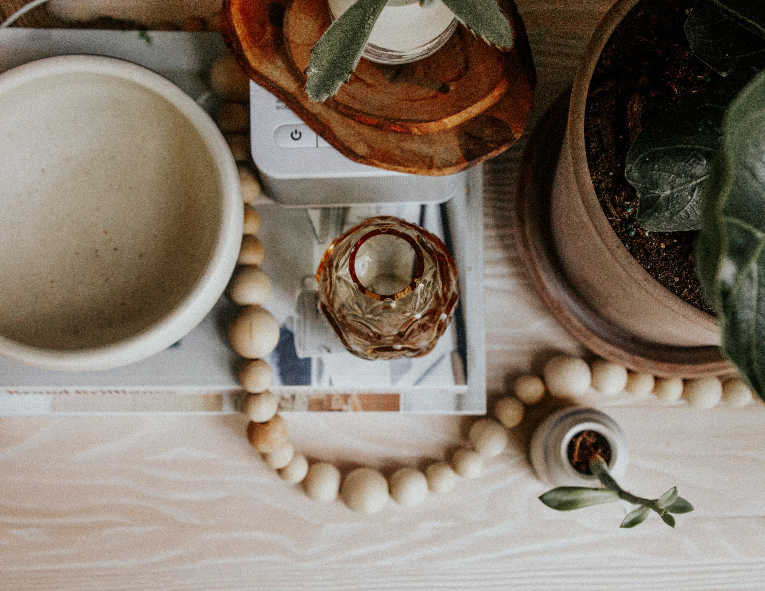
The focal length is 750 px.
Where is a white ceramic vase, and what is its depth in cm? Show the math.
Location: (560, 440)
Endpoints: (528, 454), (623, 437)
Span in the image = sqrt((623 - 528)^2 + (454 - 437)^2) = 97 px
Real span: about 5.7 cm
Distance = focal length * real span / span in the image = 750 * 5.7 / 97 = 44.1 cm
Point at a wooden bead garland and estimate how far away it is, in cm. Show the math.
Location: (483, 431)
Endpoints: (231, 293), (743, 404)
Span in the image = sqrt((743 - 231)^2 + (404 - 293)^2) = 524 px
Real span: about 32.1 cm
Distance = focal length * real span / span in the image = 750 * 32.1 / 524 = 45.9 cm
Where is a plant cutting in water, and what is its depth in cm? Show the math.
Location: (614, 495)
Endpoints: (545, 492), (692, 509)
Span in the image = sqrt((692 - 545)^2 + (509 - 492)^2) = 148 px
Real span: about 7.7 cm
Distance = focal length * real span / span in the image = 750 * 7.7 / 148 = 39.0 cm
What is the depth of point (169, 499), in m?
0.475
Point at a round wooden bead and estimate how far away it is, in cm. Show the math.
Location: (254, 332)
Endpoints: (247, 358), (260, 307)
Span in the image = sqrt((260 - 247)^2 + (358 - 307)^2) = 53 px
Real span: about 3.0 cm
Distance = focal length * real span / span in the image = 750 * 3.0 / 53 = 42.5 cm
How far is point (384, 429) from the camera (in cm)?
48.1
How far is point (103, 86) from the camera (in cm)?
39.3
